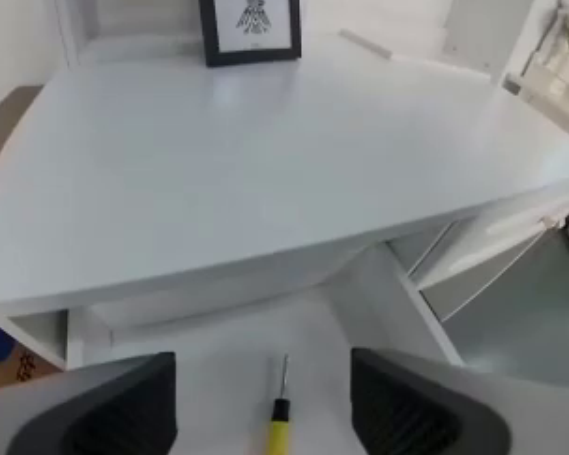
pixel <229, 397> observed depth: 26.2 centimeters
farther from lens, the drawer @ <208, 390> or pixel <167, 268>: the drawer @ <208, 390>
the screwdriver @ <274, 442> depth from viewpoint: 23.3 centimeters
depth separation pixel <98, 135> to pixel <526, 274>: 104.5 centimeters
